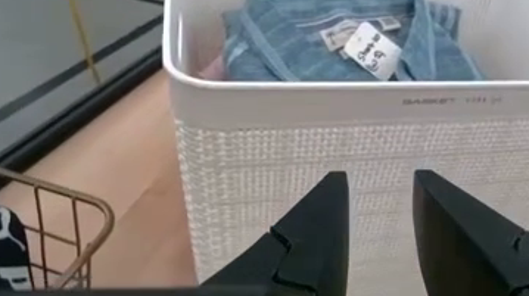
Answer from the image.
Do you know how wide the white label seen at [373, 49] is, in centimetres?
Looks like 4.8 cm.
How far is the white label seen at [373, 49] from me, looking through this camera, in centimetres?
Looks like 42.1 cm.
